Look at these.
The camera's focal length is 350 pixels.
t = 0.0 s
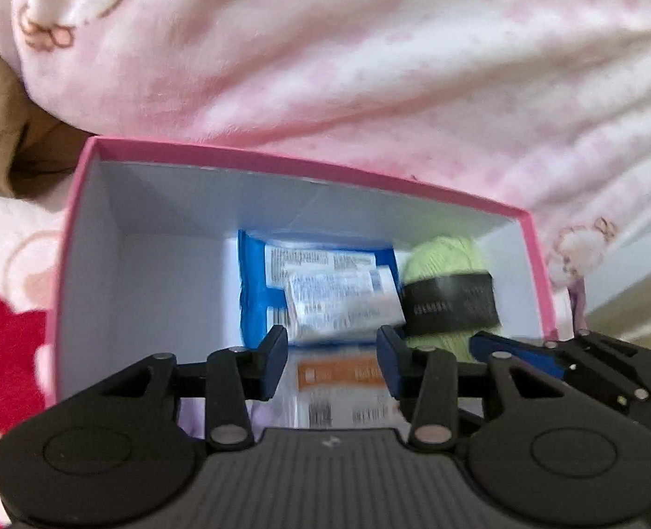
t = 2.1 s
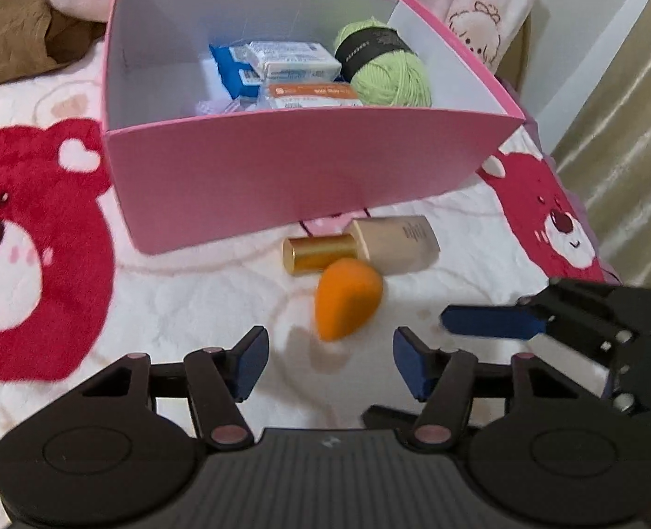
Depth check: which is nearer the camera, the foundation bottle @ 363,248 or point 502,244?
the foundation bottle @ 363,248

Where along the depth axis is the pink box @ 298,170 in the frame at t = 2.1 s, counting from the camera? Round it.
approx. 18 centimeters

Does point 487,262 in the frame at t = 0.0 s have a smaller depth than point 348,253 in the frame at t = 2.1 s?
no

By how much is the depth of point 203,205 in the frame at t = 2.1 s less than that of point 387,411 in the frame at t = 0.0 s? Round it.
4 centimeters

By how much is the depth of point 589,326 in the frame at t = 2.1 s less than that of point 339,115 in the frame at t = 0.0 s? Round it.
8 centimeters

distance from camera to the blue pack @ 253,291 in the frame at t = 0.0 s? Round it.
approx. 22 centimeters

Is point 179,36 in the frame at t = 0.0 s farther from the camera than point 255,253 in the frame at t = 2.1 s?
no

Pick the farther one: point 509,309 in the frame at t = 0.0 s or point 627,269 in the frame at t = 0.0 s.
point 627,269 in the frame at t = 0.0 s

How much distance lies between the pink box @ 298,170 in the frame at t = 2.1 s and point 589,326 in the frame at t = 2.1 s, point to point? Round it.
approx. 17 centimeters

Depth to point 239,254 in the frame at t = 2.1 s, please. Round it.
approx. 22 centimeters

